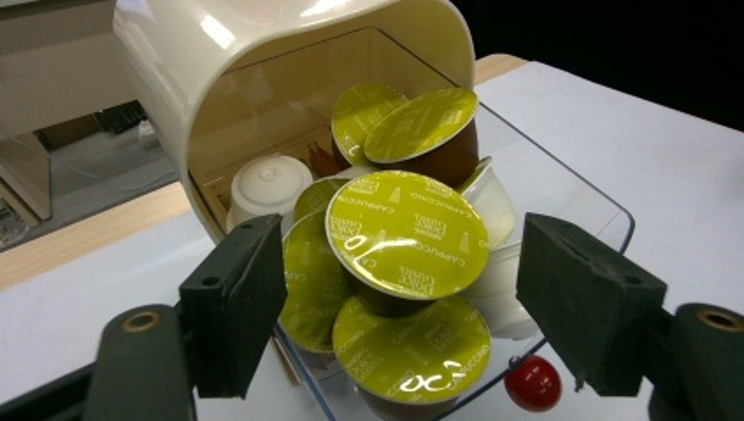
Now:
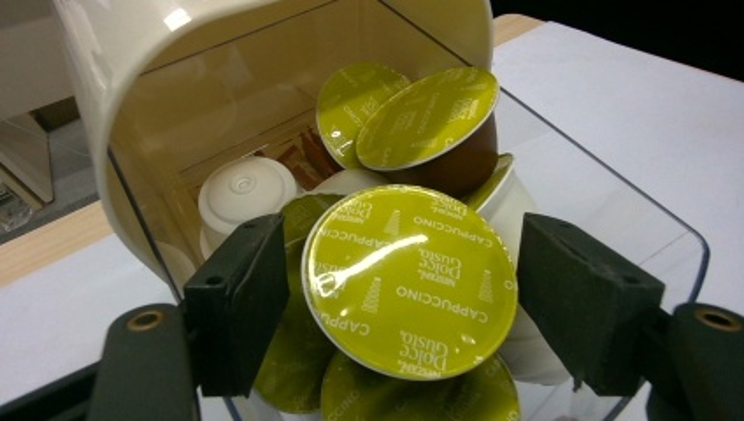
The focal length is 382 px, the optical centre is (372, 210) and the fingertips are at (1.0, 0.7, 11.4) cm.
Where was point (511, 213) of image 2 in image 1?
[490, 200]
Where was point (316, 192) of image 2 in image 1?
[332, 177]
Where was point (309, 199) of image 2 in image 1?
[326, 183]
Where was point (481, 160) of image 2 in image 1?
[464, 158]
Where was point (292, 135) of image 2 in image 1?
[301, 146]
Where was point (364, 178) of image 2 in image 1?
[369, 170]
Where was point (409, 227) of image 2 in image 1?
[407, 199]
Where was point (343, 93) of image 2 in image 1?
[353, 106]
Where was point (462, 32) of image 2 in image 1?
[451, 60]
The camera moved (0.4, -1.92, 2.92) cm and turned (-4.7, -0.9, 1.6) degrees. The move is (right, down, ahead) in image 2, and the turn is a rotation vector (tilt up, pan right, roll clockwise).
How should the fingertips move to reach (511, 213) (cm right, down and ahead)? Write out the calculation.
Same point in image 1: (490, 200)
Lens distortion: small
With the camera's turn undone = (490, 200) rotated by (4.7, 0.9, -1.6) degrees = (497, 165)
Parallax in y = 165 - 213 = -48 px
Pixels from centre = 165 - 210 = -45 px
Depth = (focal length × move down - pixels from centre × move ahead) / parallax = (382 × (-1.92) - (-45) × 2.92) / (-48) = (-733.44 - (-131.4)) / (-48) = -602.04 / (-48) = 12.5 cm
Right of the camera = (x - centre x) × depth / focal length = (511 - 372) × 12.5 / 382 = 4.5 cm
Down from the camera = (y - centre y) × depth / focal length = (213 - 210) × 12.5 / 382 = 0.1 cm
Offset = (right, down, depth) - fingertips = (4.5, 0.1, 12.5) - (1.0, 0.7, 11.4) = (3.5, -0.6, 1.1) cm
Would closing now pinch that exact spot? maybe
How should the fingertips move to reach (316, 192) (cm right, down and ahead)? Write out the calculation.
Same point in image 1: (332, 177)
Lens distortion: small
With the camera's turn undone = (332, 177) rotated by (4.7, 0.9, -1.6) degrees = (336, 146)
Parallax in y = 146 - 192 = -46 px
Pixels from centre = 146 - 210 = -64 px
Depth = (focal length × move down - pixels from centre × move ahead) / parallax = (382 × (-1.92) - (-64) × 2.92) / (-46) = (-733.44 - (-186.88)) / (-46) = -546.56 / (-46) = 11.9 cm
Right of the camera = (x - centre x) × depth / focal length = (316 - 372) × 11.9 / 382 = -1.7 cm
Down from the camera = (y - centre y) × depth / focal length = (192 - 210) × 11.9 / 382 = -0.6 cm
Offset = (right, down, depth) - fingertips = (-1.7, -0.6, 11.9) - (1.0, 0.7, 11.4) = (-2.7, -1.3, 0.5) cm
Would closing now pinch that exact spot? maybe
